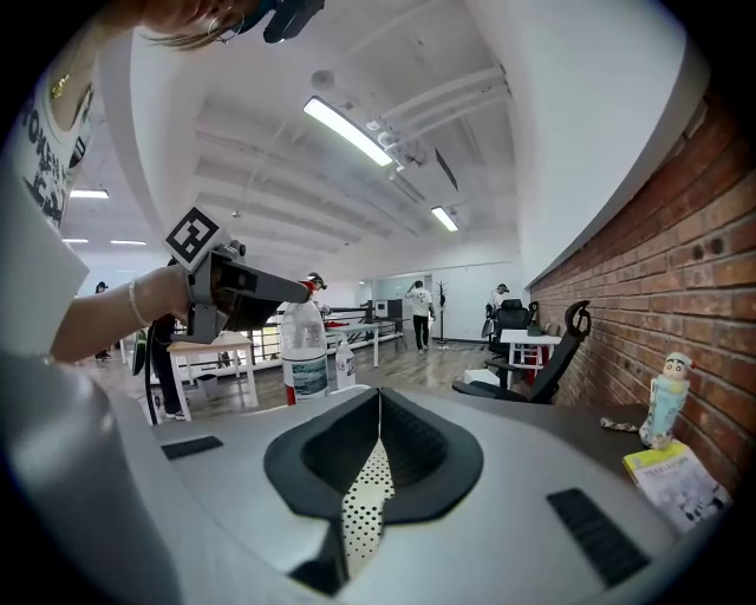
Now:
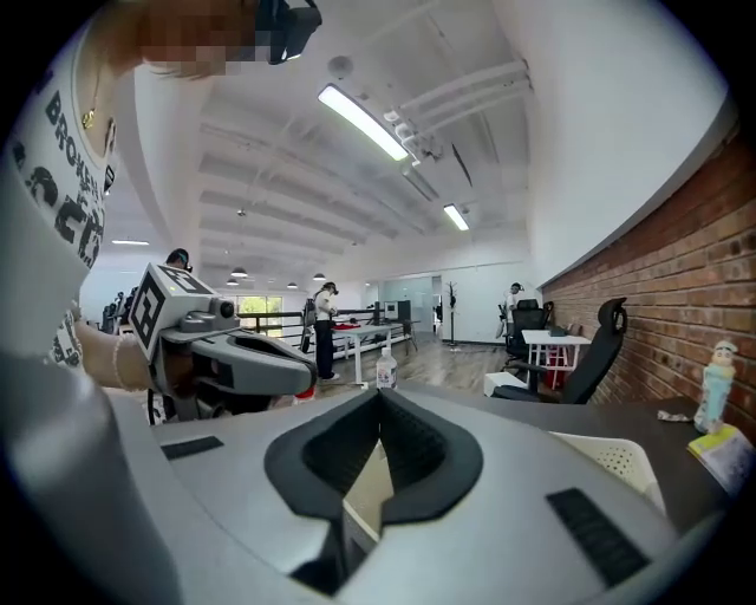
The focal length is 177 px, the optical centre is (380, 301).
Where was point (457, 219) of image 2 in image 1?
[446, 220]
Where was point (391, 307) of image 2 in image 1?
[381, 306]
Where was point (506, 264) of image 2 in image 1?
[495, 264]
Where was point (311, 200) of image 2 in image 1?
[304, 201]
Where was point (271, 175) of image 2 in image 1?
[264, 178]
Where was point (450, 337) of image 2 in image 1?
[440, 335]
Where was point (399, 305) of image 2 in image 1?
[389, 304]
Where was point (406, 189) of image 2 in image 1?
[396, 192]
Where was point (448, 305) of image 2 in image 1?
[438, 304]
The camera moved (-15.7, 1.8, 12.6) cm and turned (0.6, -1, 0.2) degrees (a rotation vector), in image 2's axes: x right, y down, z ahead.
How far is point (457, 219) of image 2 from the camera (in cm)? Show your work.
In image 1: (446, 220)
Lens distortion: too large to triangulate
Depth ≈ 334.4 cm
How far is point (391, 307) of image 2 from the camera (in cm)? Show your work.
In image 1: (381, 306)
Lens distortion: small
Corrected for the turn = (381, 306) rotated by (-0.6, 1, -0.2) degrees = (384, 308)
Shift in x = 384 - 391 = -7 px, too small to triangulate
Depth ≈ 424.3 cm
